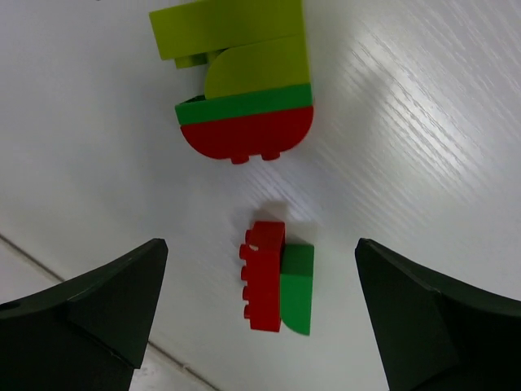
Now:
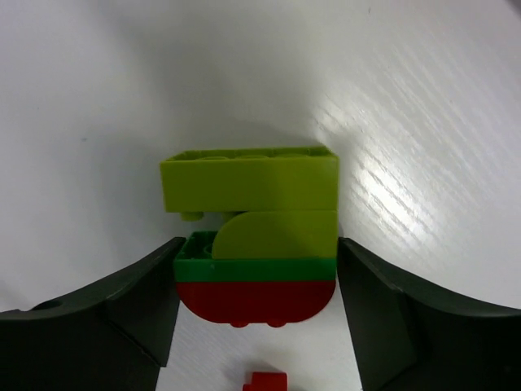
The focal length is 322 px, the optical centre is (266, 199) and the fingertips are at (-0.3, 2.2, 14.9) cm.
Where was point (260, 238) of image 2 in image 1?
[243, 75]
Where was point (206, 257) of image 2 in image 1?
[201, 100]
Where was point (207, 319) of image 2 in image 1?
[210, 156]
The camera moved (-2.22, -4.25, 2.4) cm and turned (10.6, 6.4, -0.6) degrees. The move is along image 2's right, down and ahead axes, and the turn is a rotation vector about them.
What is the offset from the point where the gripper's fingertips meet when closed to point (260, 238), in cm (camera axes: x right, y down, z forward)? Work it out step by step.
Match in image 1: (243, 75)
Lens distortion: small
Without the rotation = (243, 75) rotated by (-10.6, -6.4, 0.6) degrees = (209, 138)
Disparity in y = 138 - 238 = -100 px
Pixels from centre = 138 - 199 = -61 px
Depth = (focal length * move down - pixels from centre * move ahead) / disparity = (322 * (-4.25) - (-61) * 2.4) / (-100) = (-1368.5 - (-146.4)) / (-100) = -1222.1 / (-100) = 12.2 cm
Right of the camera = (x - centre x) * depth / focal length = (260 - 266) * 12.2 / 322 = -0.2 cm
Down from the camera = (y - centre y) * depth / focal length = (238 - 199) * 12.2 / 322 = 1.5 cm
From the fingertips = (right, down, depth) - fingertips = (-0.2, 1.5, 12.2) - (-0.3, 2.2, 14.9) = (0.1, -0.7, -2.7) cm
Between the fingers? no
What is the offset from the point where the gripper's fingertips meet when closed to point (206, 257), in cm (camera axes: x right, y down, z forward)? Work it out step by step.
Match in image 1: (201, 100)
Lens distortion: small
Without the rotation = (201, 100) rotated by (-10.6, -6.4, 0.6) degrees = (167, 160)
Disparity in y = 160 - 257 = -97 px
Pixels from centre = 160 - 199 = -39 px
Depth = (focal length * move down - pixels from centre * move ahead) / disparity = (322 * (-4.25) - (-39) * 2.4) / (-97) = (-1368.5 - (-93.6)) / (-97) = -1274.9 / (-97) = 13.1 cm
Right of the camera = (x - centre x) * depth / focal length = (206 - 266) * 13.1 / 322 = -2.4 cm
Down from the camera = (y - centre y) * depth / focal length = (257 - 199) * 13.1 / 322 = 2.4 cm
From the fingertips = (right, down, depth) - fingertips = (-2.4, 2.4, 13.1) - (-0.3, 2.2, 14.9) = (-2.1, 0.2, -1.8) cm
Between the fingers? maybe
